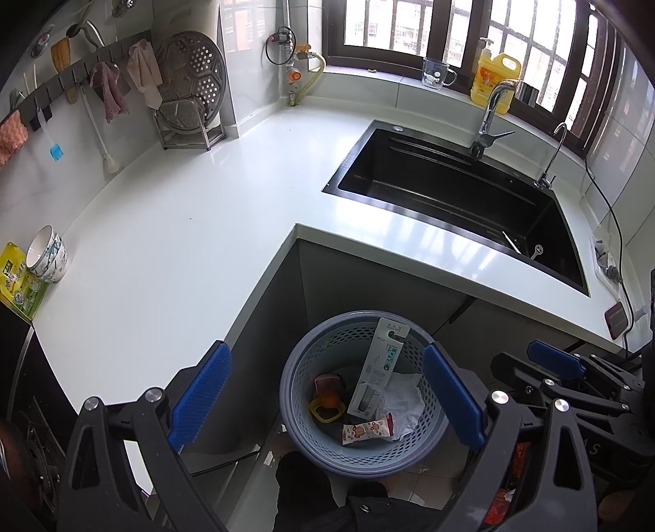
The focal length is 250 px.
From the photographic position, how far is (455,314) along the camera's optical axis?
471 mm

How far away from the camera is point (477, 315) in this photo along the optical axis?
447mm

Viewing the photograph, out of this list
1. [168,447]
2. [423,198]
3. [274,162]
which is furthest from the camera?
[423,198]

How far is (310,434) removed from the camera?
35.9cm

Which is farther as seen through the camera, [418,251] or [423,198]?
[423,198]

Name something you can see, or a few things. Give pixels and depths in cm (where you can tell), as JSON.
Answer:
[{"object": "white counter", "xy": [184, 229], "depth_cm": 40.8}, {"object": "grey perforated waste basket", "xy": [304, 364]}, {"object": "dish rack", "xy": [192, 89], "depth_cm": 44.3}, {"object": "black sink", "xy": [458, 192], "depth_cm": 70.7}, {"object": "small pink snack wrapper", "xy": [367, 432], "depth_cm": 39.2}, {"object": "yellow pouch", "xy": [18, 282]}]

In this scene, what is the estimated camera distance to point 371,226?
41.5 cm

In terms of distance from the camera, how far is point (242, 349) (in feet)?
1.23

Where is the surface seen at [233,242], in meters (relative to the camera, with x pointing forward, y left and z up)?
(0.390, 0.154, 0.052)

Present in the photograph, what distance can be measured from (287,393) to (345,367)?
258mm

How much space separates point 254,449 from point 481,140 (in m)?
1.20

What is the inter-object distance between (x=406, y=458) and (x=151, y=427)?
361mm

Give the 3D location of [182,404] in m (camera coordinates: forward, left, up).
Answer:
(0.067, 0.050, -0.045)

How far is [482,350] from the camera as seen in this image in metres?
0.54

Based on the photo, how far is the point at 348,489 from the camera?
2.348 feet

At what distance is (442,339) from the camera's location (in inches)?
22.67

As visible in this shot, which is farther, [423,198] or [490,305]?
[423,198]

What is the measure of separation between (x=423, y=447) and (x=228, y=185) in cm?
60.0
